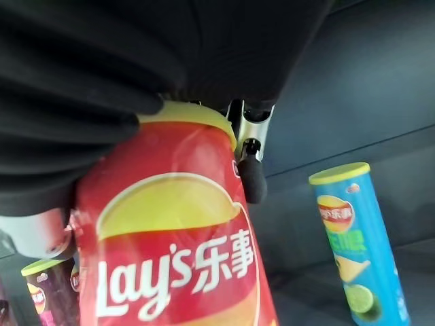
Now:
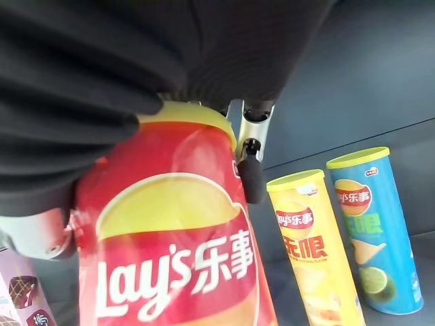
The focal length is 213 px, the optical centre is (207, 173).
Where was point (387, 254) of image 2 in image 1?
[372, 272]
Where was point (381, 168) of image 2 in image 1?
[362, 185]
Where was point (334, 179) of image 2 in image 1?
[317, 195]
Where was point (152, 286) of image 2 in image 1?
moved
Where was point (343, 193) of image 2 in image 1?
[326, 209]
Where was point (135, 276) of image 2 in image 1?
moved
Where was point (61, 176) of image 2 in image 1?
on the gripper
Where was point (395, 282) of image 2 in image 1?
[381, 301]
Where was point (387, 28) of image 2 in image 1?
[364, 46]
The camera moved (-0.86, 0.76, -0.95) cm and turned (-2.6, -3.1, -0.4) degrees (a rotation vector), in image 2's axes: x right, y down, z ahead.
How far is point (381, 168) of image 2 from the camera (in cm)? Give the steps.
Same point in image 1: (362, 185)
Lens distortion: small
Without the rotation = (362, 185) rotated by (2.6, 3.1, 0.4) degrees = (380, 177)
Shift in y = 177 - 168 = 9 px, too small to triangulate
Estimated depth ≈ 21.1 cm
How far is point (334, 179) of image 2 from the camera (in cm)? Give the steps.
Same point in image 1: (317, 195)
Lens distortion: small
Without the rotation = (317, 195) rotated by (2.6, 3.1, 0.4) degrees = (331, 187)
Shift in y = 187 - 179 = 8 px, too small to triangulate
Estimated depth ≈ 23.9 cm
